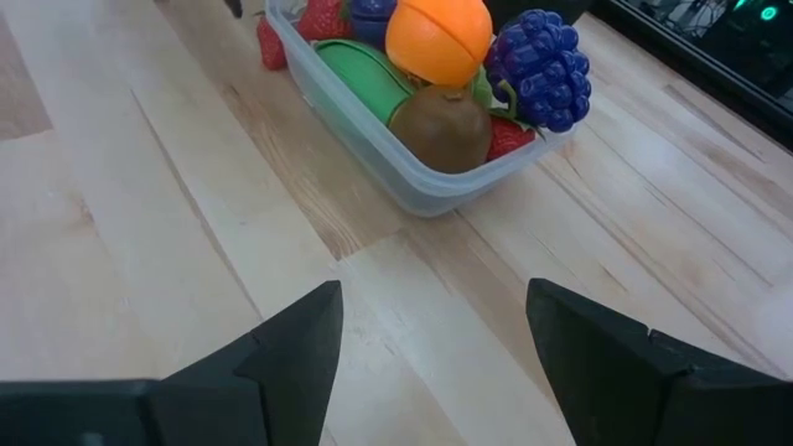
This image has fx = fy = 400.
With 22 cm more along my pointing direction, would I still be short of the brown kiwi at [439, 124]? No.
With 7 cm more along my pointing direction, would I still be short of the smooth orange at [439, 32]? Yes.
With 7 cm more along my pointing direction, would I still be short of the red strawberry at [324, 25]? Yes.
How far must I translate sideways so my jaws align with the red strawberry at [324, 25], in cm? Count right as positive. -5.5
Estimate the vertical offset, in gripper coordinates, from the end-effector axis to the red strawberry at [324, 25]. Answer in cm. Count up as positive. 8.4
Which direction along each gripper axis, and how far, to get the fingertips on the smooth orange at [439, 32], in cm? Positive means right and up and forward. 0.8, 7.4, 11.0
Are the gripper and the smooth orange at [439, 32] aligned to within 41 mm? No.
